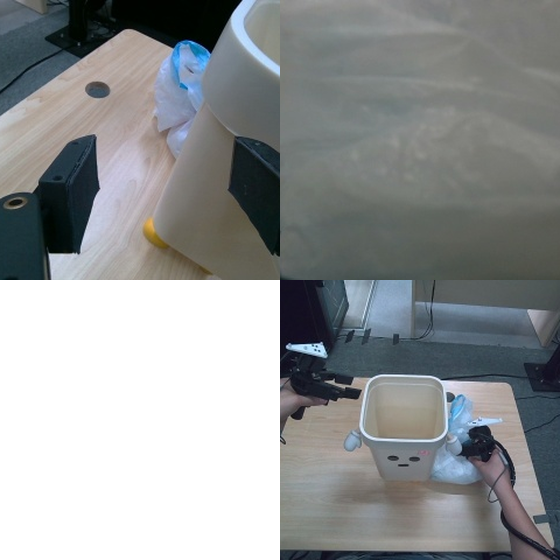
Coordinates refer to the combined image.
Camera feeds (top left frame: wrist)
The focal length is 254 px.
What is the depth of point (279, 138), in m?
0.09
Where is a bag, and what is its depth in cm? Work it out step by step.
Pixel: (175, 99)
Endpoints: (168, 145), (189, 41)
Size in pixels = sqrt((189 - 168)**2 + (145 - 41)**2) = 106 px
True size ~ 16.9 cm
Depth = focal length * true size / size in pixels = 254 * 16.9 / 106 = 40.5 cm
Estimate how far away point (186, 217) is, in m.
0.22
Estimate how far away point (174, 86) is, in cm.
39.6
